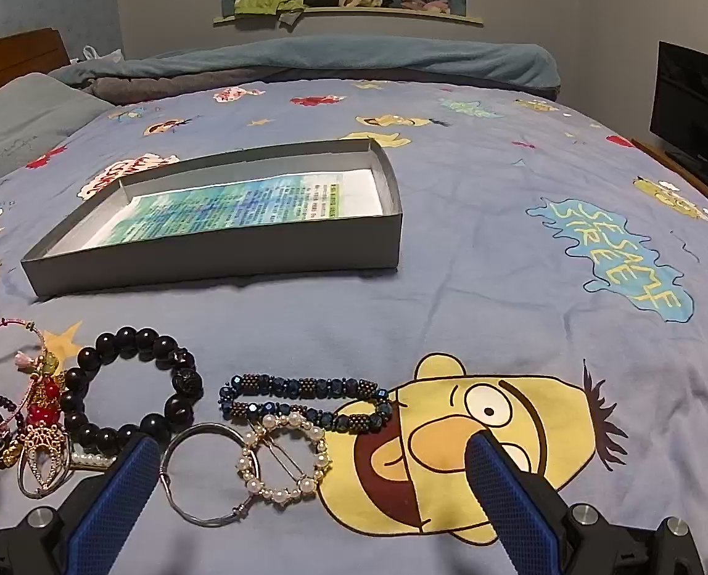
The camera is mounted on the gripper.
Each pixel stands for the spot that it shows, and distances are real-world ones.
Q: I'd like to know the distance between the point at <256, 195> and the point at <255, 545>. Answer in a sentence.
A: The point at <255, 545> lies at a distance from the point at <256, 195> of about 302 mm.
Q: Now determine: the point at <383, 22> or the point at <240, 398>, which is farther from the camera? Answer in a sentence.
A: Of the point at <383, 22> and the point at <240, 398>, the one sitting further away is the point at <383, 22>.
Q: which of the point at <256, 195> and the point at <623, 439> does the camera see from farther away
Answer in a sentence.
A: In terms of distance to the camera, between the point at <256, 195> and the point at <623, 439> the larger belongs to the point at <256, 195>.
